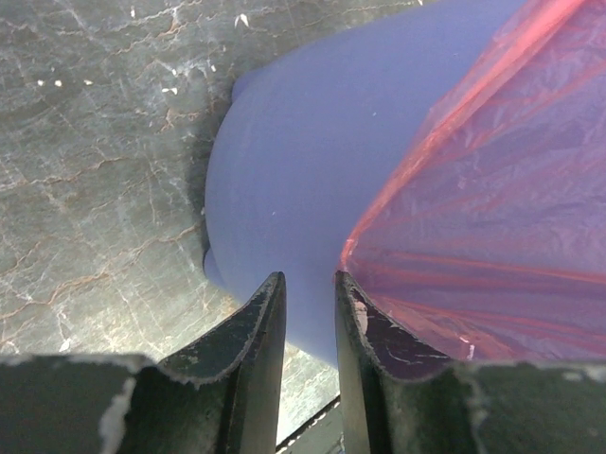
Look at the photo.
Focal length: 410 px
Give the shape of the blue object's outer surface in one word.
Curved
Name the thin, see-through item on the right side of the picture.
A pink plastic bag
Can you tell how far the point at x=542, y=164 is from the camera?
Roughly 105 millimetres.
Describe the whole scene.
A blue, bucket-like container lies against a worn grey surface covered in cracks and pale specks. Translucent pink plastic is draped over its right side. Two dark gripper fingers reach in from the bottom, close to the edge of the plastic.
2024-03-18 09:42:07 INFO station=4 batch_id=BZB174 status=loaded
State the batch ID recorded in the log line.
The batch ID is BZB174.
